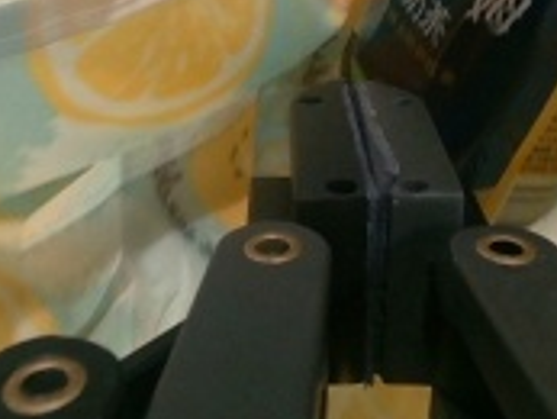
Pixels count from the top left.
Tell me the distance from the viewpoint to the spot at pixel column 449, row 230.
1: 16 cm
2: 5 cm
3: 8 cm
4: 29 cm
3
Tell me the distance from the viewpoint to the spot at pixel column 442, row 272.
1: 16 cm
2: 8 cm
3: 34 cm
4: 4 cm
2
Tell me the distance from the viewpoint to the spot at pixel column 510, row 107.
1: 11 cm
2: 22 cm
1
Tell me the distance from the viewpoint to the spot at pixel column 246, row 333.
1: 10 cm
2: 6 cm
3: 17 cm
2
